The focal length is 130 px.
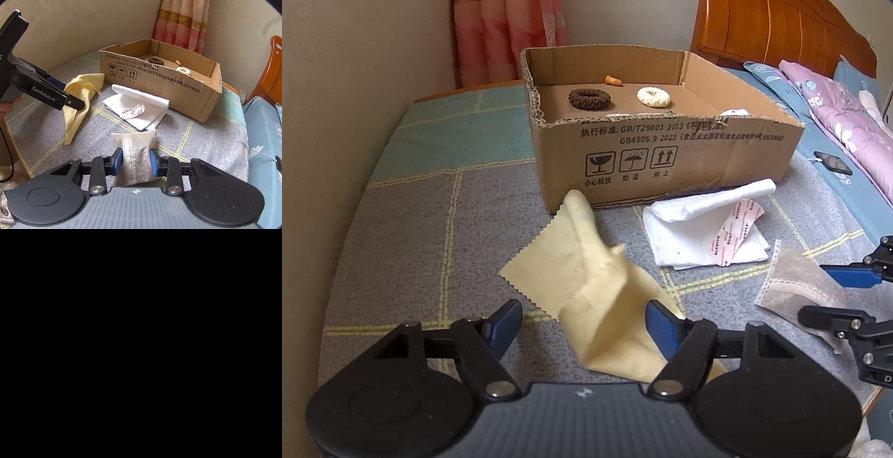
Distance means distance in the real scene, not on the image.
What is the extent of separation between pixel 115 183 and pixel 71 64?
384mm

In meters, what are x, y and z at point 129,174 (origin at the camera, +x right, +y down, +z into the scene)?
(-0.008, 0.057, 0.131)

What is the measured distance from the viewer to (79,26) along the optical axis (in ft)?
1.08

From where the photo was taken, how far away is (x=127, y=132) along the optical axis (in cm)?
20.5

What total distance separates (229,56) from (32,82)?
1304mm

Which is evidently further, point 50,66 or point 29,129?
point 50,66

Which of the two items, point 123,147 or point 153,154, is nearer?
point 153,154

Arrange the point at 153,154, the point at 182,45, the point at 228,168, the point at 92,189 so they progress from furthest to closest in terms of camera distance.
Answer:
the point at 182,45, the point at 228,168, the point at 153,154, the point at 92,189

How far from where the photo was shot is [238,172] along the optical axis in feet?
0.54

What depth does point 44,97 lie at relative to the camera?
0.422ft

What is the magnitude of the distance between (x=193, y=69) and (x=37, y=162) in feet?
1.56

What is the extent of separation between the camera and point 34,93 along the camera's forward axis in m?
0.12

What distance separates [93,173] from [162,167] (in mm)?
50

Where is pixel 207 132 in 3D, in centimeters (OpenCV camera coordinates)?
(13.4, 2.1, 22.3)

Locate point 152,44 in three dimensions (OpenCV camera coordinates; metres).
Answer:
(0.054, -0.268, 0.403)

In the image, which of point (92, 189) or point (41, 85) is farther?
point (41, 85)

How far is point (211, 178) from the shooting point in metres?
0.06

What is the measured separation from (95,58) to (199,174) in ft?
1.45

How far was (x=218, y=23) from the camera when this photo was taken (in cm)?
71.5

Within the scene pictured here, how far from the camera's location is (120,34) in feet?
1.71

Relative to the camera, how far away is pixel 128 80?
25.5cm

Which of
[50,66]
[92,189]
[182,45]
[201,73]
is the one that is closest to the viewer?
[92,189]

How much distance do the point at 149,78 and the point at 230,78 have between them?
116.2 cm
